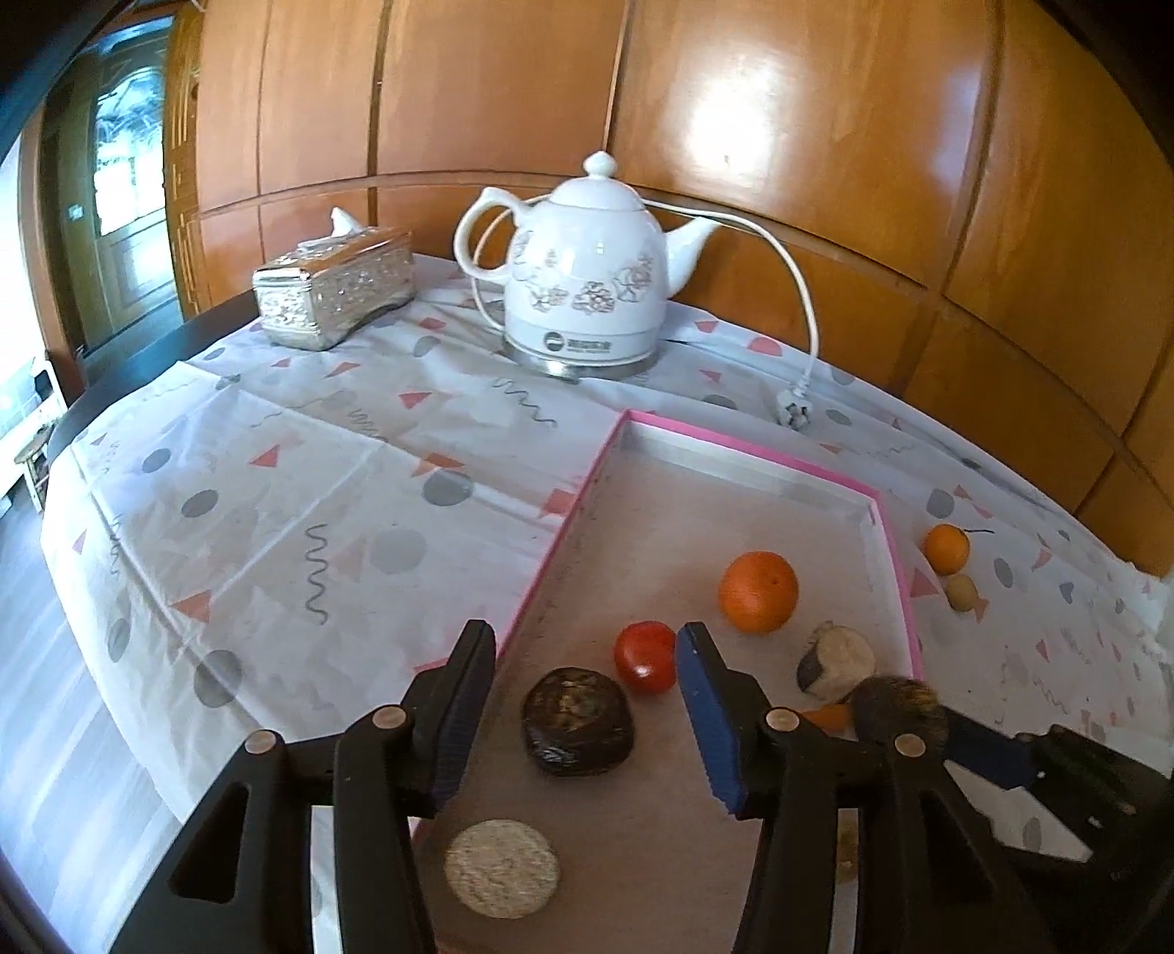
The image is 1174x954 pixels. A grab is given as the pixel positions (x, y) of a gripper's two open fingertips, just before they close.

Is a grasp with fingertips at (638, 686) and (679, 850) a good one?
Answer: No

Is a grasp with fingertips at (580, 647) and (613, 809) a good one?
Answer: Yes

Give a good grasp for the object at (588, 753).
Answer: [[497, 728], [651, 722]]

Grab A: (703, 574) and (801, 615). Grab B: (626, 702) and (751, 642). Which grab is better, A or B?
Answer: A

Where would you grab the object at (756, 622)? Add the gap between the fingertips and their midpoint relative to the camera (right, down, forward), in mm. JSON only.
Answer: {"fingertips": [[699, 576], [797, 641]], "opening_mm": 59, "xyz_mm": [80, 47, 203]}

